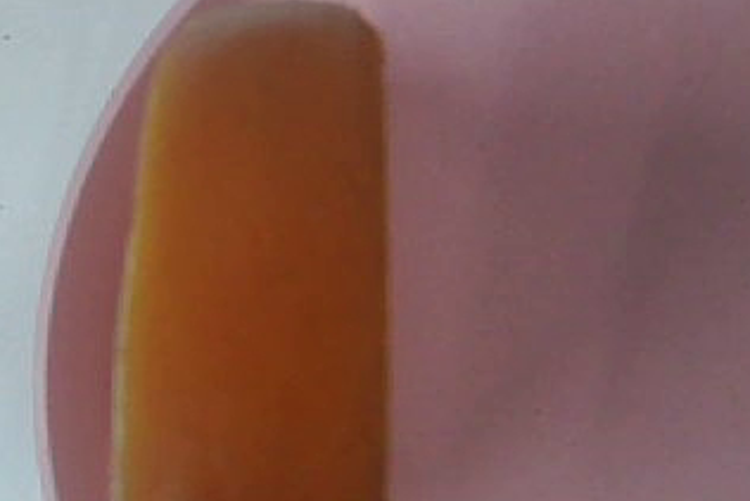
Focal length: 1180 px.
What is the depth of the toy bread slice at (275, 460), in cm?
8.0
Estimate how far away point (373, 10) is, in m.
0.244
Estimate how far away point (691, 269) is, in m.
0.227
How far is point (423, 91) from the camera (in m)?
0.243
